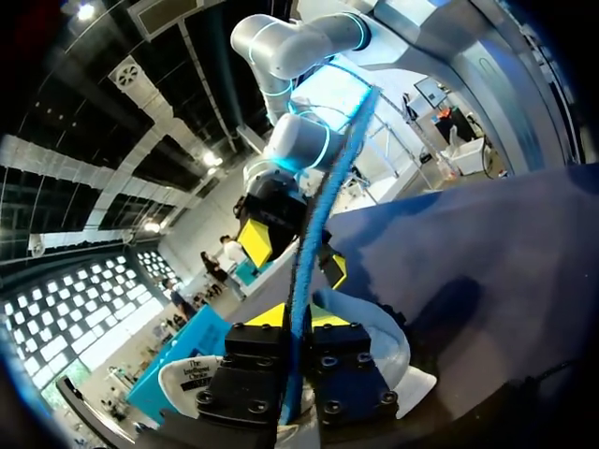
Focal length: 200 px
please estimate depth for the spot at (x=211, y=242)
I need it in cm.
Close to 665.2 cm.
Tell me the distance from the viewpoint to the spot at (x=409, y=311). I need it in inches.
Around 7.3 in.
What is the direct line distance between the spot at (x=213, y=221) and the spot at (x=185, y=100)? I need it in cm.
They're about 423.9 cm apart.
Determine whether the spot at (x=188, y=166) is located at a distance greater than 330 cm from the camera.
yes
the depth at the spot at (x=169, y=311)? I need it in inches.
224.7 in from the camera.
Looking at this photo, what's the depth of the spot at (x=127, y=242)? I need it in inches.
About 218.1 in from the camera.
